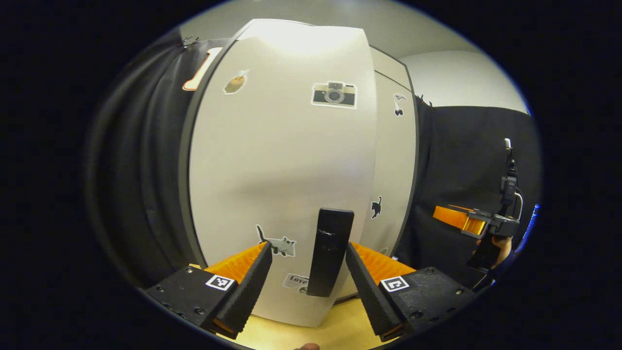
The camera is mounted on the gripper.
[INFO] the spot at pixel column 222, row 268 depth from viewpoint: 0.08m
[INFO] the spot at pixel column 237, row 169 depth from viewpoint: 0.16m
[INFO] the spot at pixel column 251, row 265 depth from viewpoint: 0.09m
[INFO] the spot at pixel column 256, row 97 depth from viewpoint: 0.15m
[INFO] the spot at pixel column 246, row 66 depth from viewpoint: 0.15m
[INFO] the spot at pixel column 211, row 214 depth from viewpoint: 0.16m
